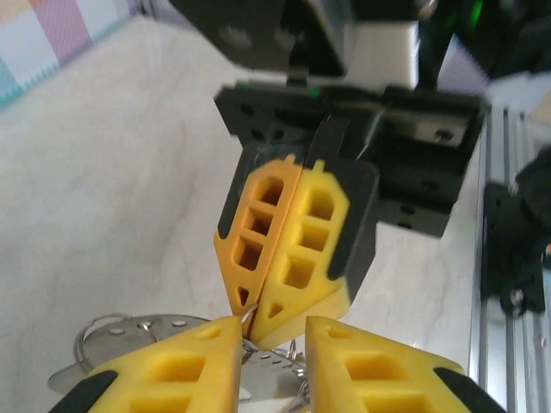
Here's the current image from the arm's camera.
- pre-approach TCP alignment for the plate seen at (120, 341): Left by 4.8 cm / down by 1.1 cm
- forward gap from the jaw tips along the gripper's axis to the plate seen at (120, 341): 0.8 cm
